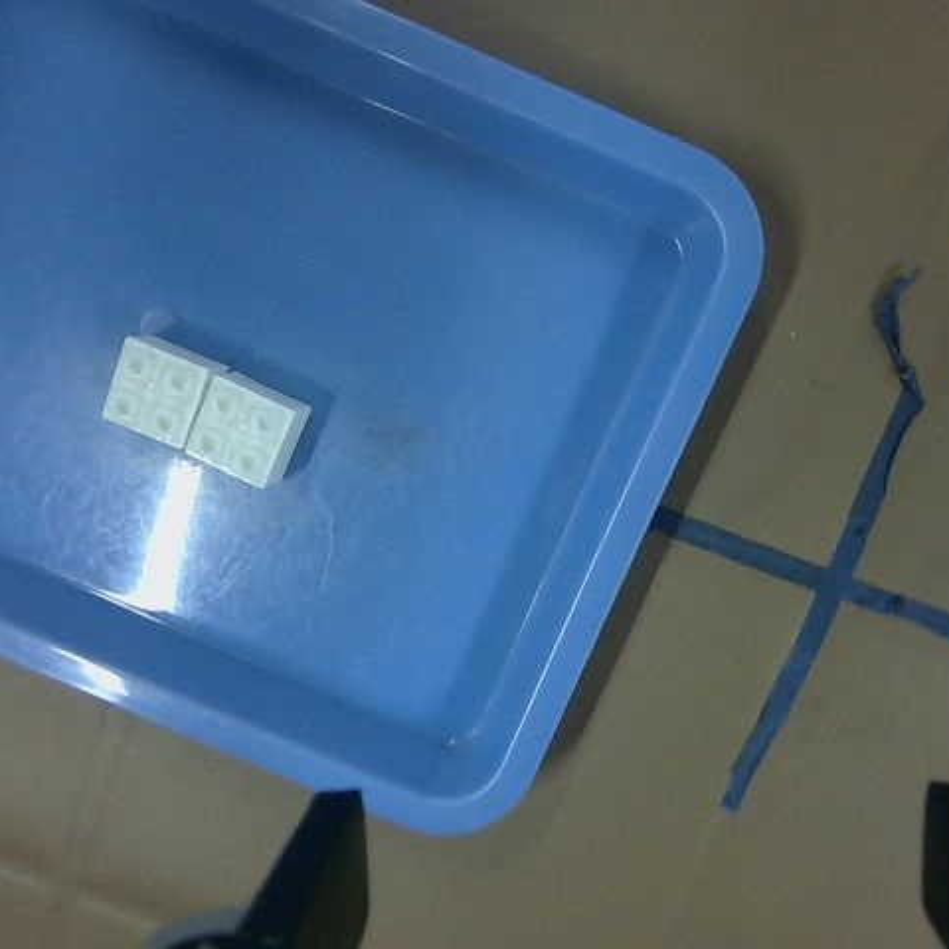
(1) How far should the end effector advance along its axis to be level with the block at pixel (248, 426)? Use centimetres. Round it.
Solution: about 18 cm
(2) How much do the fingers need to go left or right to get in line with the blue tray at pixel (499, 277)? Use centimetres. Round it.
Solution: left: 4 cm
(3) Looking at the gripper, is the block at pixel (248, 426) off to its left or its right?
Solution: left
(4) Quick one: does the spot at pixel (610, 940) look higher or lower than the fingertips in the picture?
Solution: lower
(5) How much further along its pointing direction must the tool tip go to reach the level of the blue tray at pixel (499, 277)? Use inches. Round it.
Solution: about 8 in
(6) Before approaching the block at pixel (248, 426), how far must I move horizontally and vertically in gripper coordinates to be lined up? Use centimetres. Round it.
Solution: left: 13 cm and up: 6 cm
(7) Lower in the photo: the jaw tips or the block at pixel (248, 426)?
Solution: the jaw tips
